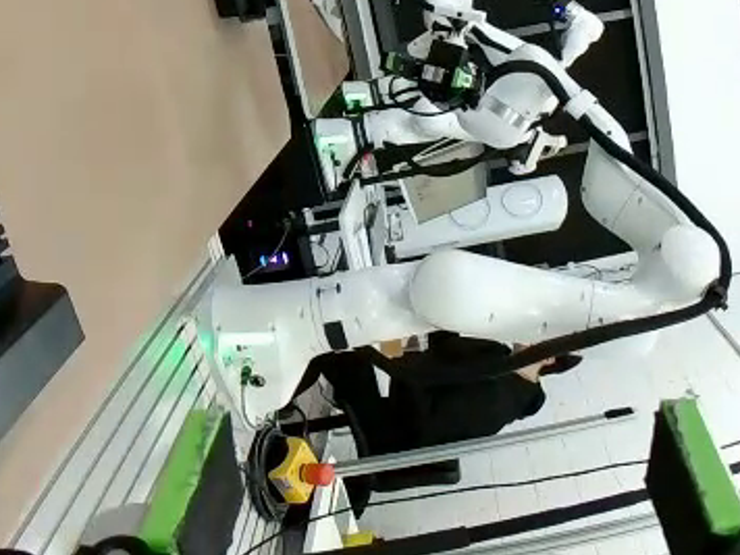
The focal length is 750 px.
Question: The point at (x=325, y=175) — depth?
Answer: The camera is separated from the point at (x=325, y=175) by 83.3 in.

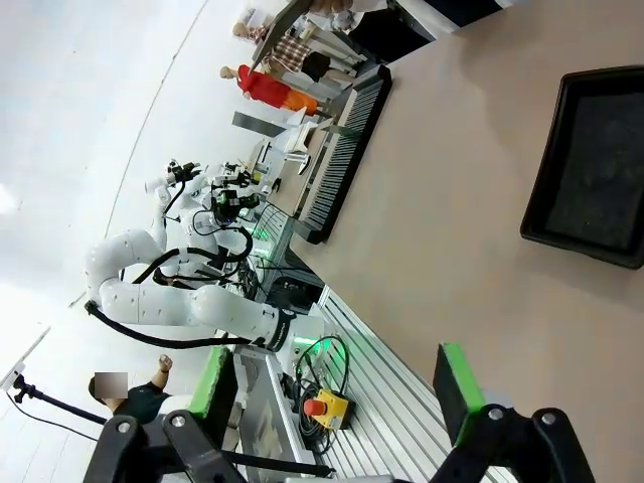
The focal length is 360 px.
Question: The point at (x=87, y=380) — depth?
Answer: The camera is separated from the point at (x=87, y=380) by 118.5 in.

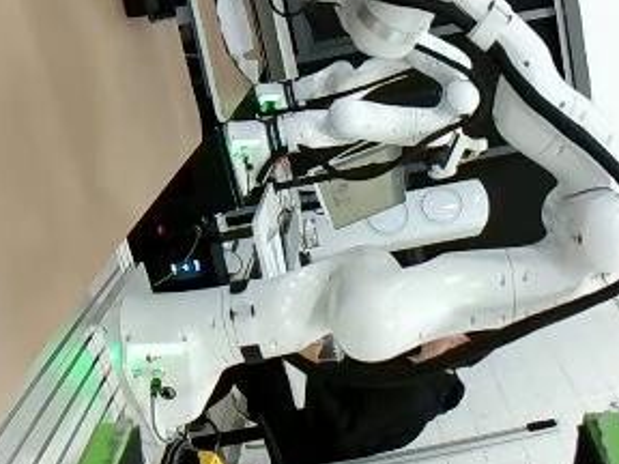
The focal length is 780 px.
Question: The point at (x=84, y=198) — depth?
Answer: The camera is separated from the point at (x=84, y=198) by 25.2 in.

